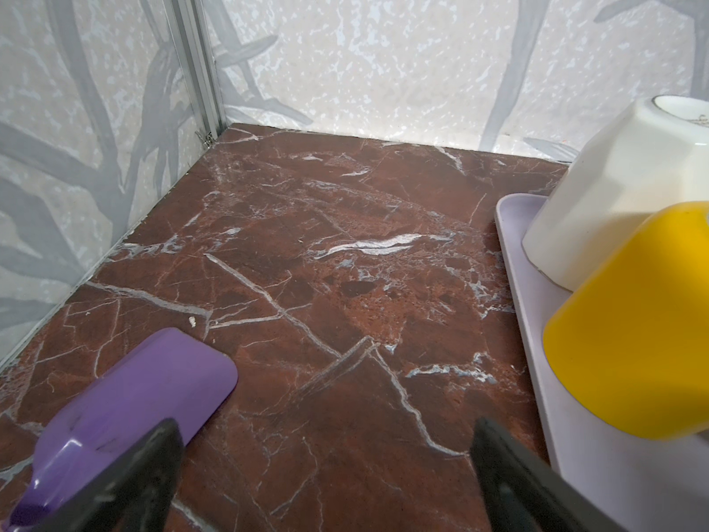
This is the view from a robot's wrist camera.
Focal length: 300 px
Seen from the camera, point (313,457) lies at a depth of 0.157 metres.
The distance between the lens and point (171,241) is 0.249 metres.
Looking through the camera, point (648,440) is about 0.183 metres away.
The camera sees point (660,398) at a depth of 0.158 metres.
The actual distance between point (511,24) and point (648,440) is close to 0.370 metres.
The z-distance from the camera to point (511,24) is 0.339 metres.
